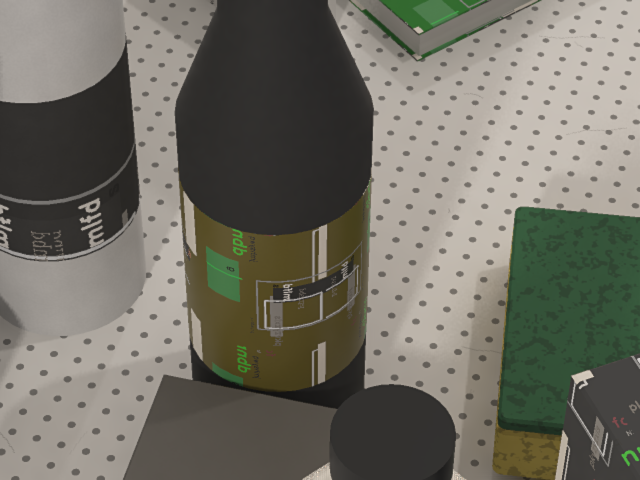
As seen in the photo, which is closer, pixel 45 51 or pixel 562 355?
pixel 45 51

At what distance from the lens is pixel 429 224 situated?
0.757m

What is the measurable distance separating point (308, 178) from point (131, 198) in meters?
0.131

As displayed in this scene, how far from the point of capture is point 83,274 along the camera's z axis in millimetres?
697

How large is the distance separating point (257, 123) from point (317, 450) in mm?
117

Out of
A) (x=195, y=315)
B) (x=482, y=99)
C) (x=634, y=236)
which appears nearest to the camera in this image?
(x=195, y=315)

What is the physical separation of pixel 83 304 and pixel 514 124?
19.6 centimetres

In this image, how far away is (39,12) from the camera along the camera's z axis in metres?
0.612

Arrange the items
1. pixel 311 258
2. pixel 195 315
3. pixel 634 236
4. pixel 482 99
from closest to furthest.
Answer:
pixel 311 258, pixel 195 315, pixel 634 236, pixel 482 99

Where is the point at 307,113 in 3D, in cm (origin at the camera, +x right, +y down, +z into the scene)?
(-0.4, -3.6, 57.1)

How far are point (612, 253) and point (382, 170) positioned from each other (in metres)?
0.112

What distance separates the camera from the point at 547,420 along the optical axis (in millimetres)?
653

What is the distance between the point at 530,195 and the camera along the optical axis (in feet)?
2.518

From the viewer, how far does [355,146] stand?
0.587 metres

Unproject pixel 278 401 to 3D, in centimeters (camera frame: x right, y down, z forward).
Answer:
(-1.3, 5.2, 64.1)

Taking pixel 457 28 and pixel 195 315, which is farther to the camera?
pixel 457 28

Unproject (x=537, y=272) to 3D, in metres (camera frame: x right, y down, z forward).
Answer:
(0.076, 0.011, 0.697)

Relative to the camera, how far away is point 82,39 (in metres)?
0.624

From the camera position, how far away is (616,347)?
0.674 meters

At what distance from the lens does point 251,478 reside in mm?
621

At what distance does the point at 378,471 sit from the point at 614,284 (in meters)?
0.248

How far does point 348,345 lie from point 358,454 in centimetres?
18.3

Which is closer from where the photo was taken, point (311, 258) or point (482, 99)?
point (311, 258)
